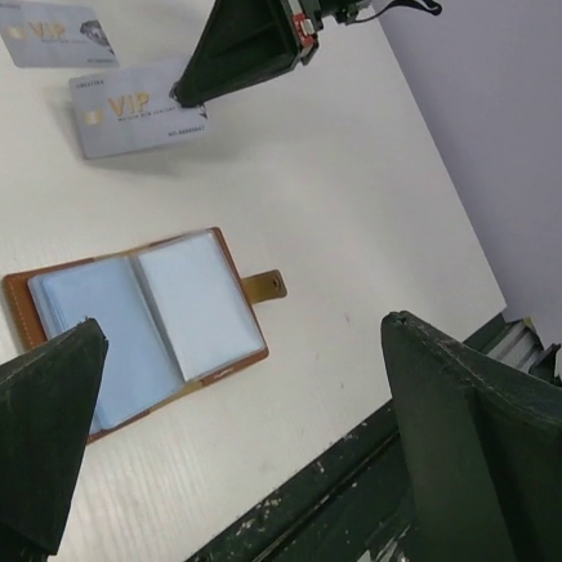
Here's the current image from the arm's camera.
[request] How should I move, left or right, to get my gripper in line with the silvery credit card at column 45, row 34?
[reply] left
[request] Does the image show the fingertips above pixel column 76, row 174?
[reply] no
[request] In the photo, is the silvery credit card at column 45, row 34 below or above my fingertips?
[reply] above
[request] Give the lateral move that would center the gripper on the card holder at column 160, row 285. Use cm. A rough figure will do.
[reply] 6 left
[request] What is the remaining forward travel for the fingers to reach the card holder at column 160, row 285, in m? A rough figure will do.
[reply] 0.12
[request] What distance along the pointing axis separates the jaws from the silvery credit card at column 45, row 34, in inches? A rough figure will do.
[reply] 11
